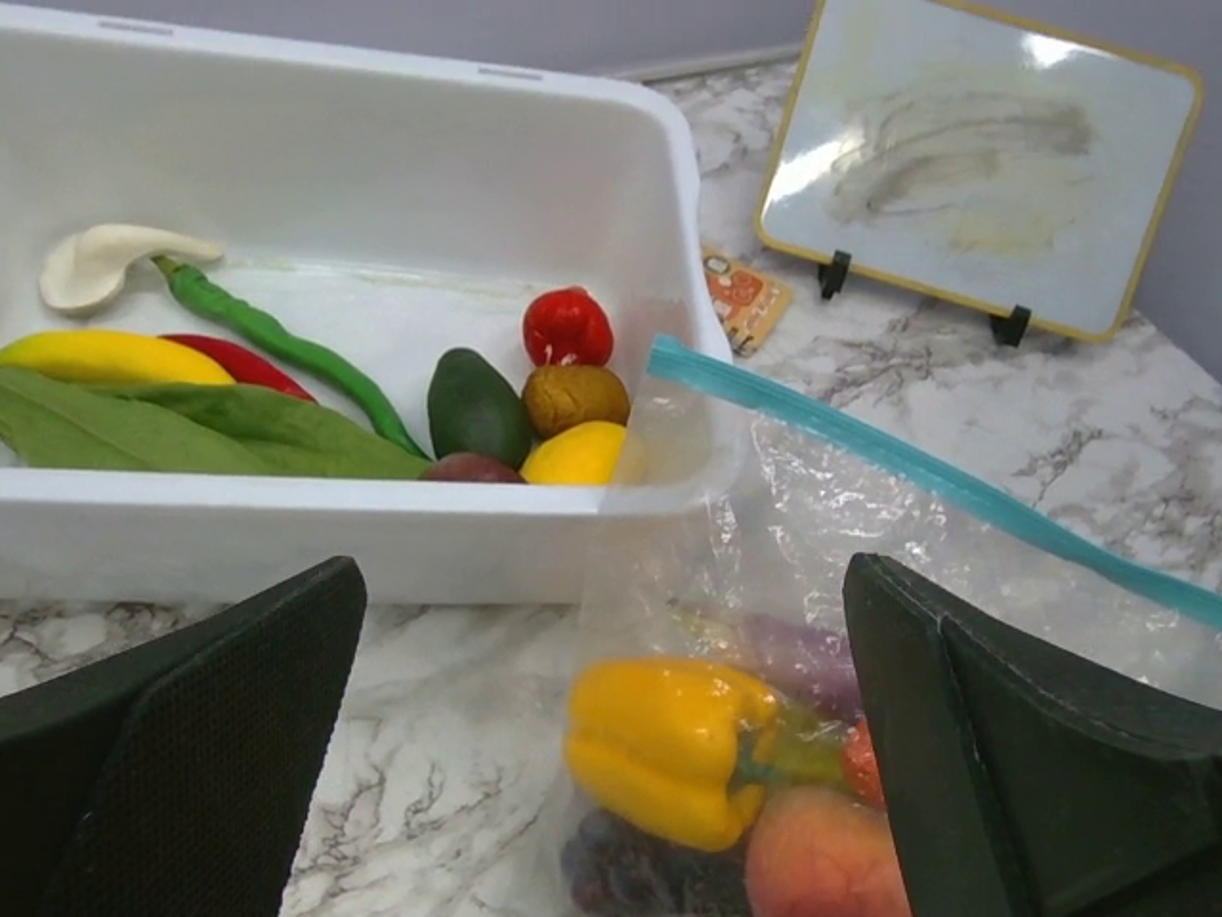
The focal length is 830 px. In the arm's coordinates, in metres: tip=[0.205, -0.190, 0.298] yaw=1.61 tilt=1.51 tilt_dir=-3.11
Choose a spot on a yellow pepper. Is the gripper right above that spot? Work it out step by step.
Yellow pepper: pixel (673, 717)
Where the gripper would land: (520, 874)
Offset right in the image ~ 0.047 m
Offset up in the image ~ 0.035 m
Image right, in the arm's axes = (cos(yaw), sin(yaw)) = (cos(1.61), sin(1.61)) = (-0.039, 0.999)
Image up, in the arm's axes = (-sin(yaw), cos(yaw)) = (-0.999, -0.039)
Move = offset right * image right + offset up * image up = 0.047 * (-0.039, 0.999) + 0.035 * (-0.999, -0.039) = (-0.037, 0.046) m
New position = tip + move = (0.205, -0.190) + (-0.037, 0.046) = (0.168, -0.144) m
Length of the move = sqrt((-0.037)**2 + 0.046**2) = 0.059 m
Lined up (within 0.02 m)? 0.059 >= 0.02, so no
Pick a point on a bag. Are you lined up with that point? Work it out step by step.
Bag: pixel (716, 801)
Where the gripper would land: (520, 874)
Offset right in the image ~ 0.066 m
Offset up in the image ~ 0.008 m
Image right, in the arm's axes = (cos(yaw), sin(yaw)) = (cos(1.61), sin(1.61)) = (-0.039, 0.999)
Image up, in the arm's axes = (-sin(yaw), cos(yaw)) = (-0.999, -0.039)
Move = offset right * image right + offset up * image up = 0.066 * (-0.039, 0.999) + 0.008 * (-0.999, -0.039) = (-0.011, 0.066) m
New position = tip + move = (0.205, -0.190) + (-0.011, 0.066) = (0.194, -0.124) m
Length of the move = sqrt((-0.011)**2 + 0.066**2) = 0.067 m
Lined up (within 0.02 m)? 0.067 >= 0.02, so no
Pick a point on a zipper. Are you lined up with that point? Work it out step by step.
Zipper: pixel (694, 371)
Where the gripper would land: (520, 874)
Offset right in the image ~ 0.042 m
Offset up in the image ~ 0.138 m
Image right, in the arm's axes = (cos(yaw), sin(yaw)) = (cos(1.61), sin(1.61)) = (-0.039, 0.999)
Image up, in the arm's axes = (-sin(yaw), cos(yaw)) = (-0.999, -0.039)
Move = offset right * image right + offset up * image up = 0.042 * (-0.039, 0.999) + 0.138 * (-0.999, -0.039) = (-0.140, 0.037) m
New position = tip + move = (0.205, -0.190) + (-0.140, 0.037) = (0.065, -0.153) m
Length of the move = sqrt((-0.140)**2 + 0.037**2) = 0.145 m
Lined up (within 0.02 m)? 0.145 >= 0.02, so no
